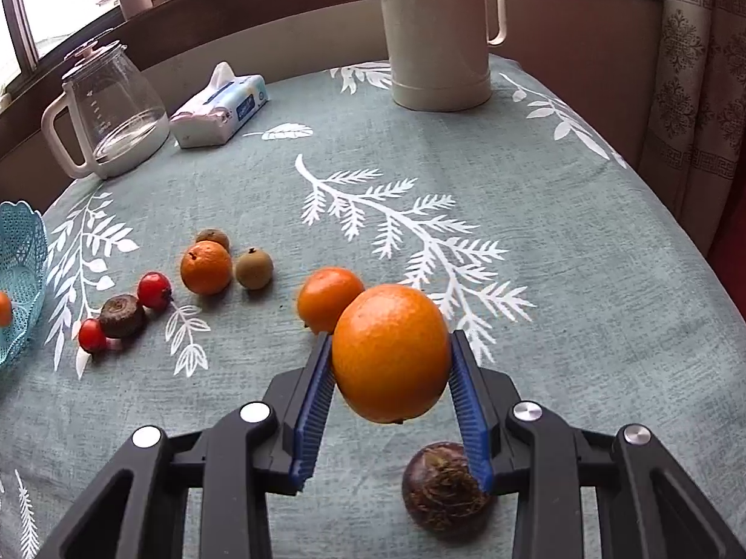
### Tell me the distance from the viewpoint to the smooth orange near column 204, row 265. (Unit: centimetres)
23.7 centimetres

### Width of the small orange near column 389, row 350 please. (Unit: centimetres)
3.4 centimetres

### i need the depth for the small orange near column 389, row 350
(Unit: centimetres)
9.8 centimetres

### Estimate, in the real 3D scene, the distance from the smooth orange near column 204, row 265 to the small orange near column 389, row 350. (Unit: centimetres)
19.1 centimetres

